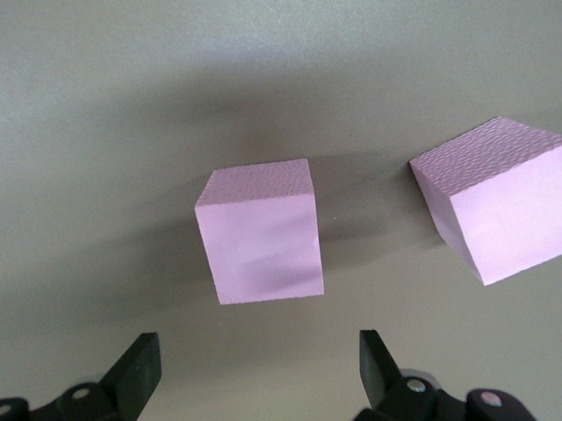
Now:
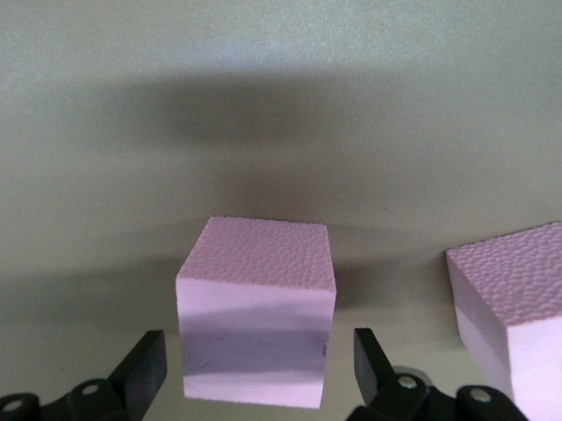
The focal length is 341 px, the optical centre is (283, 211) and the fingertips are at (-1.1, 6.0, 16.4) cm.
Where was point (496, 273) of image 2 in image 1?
[446, 165]
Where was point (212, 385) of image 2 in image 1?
[239, 290]
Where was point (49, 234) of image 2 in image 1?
[88, 212]
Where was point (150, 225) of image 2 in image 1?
[168, 188]
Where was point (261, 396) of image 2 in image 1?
[277, 292]
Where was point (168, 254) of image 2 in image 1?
[186, 209]
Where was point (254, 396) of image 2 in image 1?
[272, 293]
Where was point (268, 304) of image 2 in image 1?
[265, 214]
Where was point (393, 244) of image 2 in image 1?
[365, 164]
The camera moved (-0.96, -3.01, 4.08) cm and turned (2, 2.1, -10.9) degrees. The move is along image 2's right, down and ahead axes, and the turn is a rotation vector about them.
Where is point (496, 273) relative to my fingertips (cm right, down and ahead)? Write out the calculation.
Match in image 1: (446, 165)
Lens distortion: small
With the camera's turn undone = (446, 165) rotated by (-2, -2.1, 10.9) degrees = (435, 207)
Disparity in y = 207 - 273 = -66 px
Pixels from centre = 207 - 211 = -4 px
Depth = (focal length * move down - pixels from centre * move ahead) / disparity = (341 * (-3.01) - (-4) * 4.08) / (-66) = (-1026.41 - (-16.32)) / (-66) = -1010.09 / (-66) = 15.3 cm
Right of the camera = (x - centre x) * depth / focal length = (496 - 283) * 15.3 / 341 = 9.6 cm
Down from the camera = (y - centre y) * depth / focal length = (273 - 211) * 15.3 / 341 = 2.8 cm
Offset = (right, down, depth) - fingertips = (9.6, 2.8, 15.3) - (-1.1, 6.0, 16.4) = (10.7, -3.2, -1.1) cm
Between the fingers? no
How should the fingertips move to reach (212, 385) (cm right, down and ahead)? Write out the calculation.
Match in image 1: (239, 290)
Lens distortion: small
With the camera's turn undone = (239, 290) rotated by (-2, -2.1, 10.9) degrees = (210, 292)
Disparity in y = 292 - 385 = -93 px
Pixels from centre = 292 - 211 = 81 px
Depth = (focal length * move down - pixels from centre * move ahead) / disparity = (341 * (-3.01) - 81 * 4.08) / (-93) = (-1026.41 - 330.48) / (-93) = -1356.89 / (-93) = 14.6 cm
Right of the camera = (x - centre x) * depth / focal length = (212 - 283) * 14.6 / 341 = -3.0 cm
Down from the camera = (y - centre y) * depth / focal length = (385 - 211) * 14.6 / 341 = 7.4 cm
Offset = (right, down, depth) - fingertips = (-3.0, 7.4, 14.6) - (-1.1, 6.0, 16.4) = (-1.9, 1.4, -1.8) cm
Between the fingers? maybe
